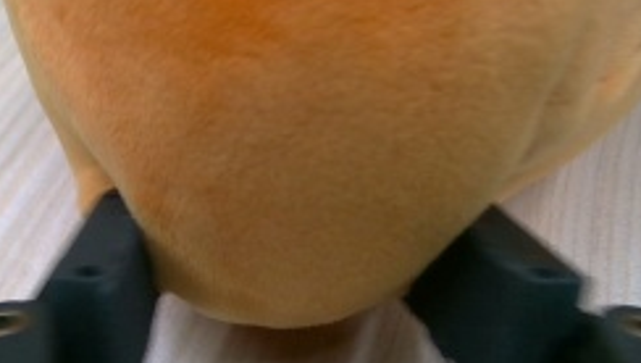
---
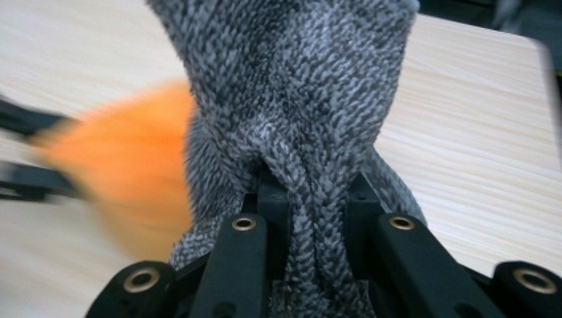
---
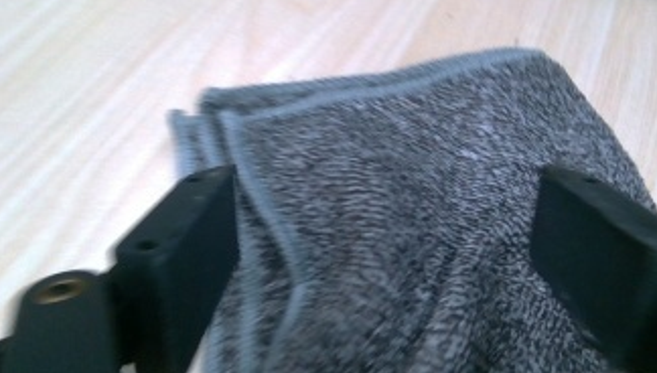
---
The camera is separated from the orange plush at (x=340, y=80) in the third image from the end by 6.2 cm.
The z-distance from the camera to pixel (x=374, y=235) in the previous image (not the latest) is 7.2 cm.
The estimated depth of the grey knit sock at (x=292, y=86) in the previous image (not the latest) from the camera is 7.7 cm.
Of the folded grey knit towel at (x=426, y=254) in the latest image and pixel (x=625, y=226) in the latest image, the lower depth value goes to pixel (x=625, y=226) in the latest image.
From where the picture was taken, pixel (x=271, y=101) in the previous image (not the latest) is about 8.0 cm away.
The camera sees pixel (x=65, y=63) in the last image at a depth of 20.3 cm.
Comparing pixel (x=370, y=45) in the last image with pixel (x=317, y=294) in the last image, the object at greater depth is pixel (x=370, y=45) in the last image.
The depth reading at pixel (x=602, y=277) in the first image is 12.6 cm.
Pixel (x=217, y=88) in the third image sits 18.6 cm from the camera.
